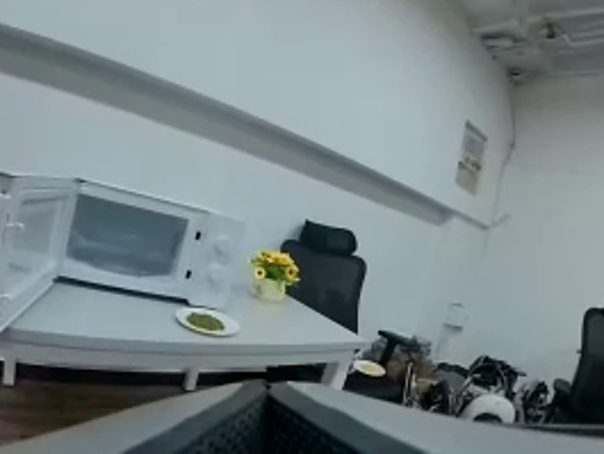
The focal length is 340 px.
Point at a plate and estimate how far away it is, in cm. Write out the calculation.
Pixel: (231, 325)
Edge pixels: (175, 314), (237, 329)
Size in pixels = sqrt((237 - 175)^2 + (329 - 314)^2) = 64 px
True size: about 15.1 cm
Distance = focal length * true size / size in pixels = 340 * 15.1 / 64 = 80.2 cm
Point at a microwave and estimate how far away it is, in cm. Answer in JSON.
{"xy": [44, 227], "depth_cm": 61.7}
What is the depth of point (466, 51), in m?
2.548
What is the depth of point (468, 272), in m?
3.052
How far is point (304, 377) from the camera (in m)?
1.297
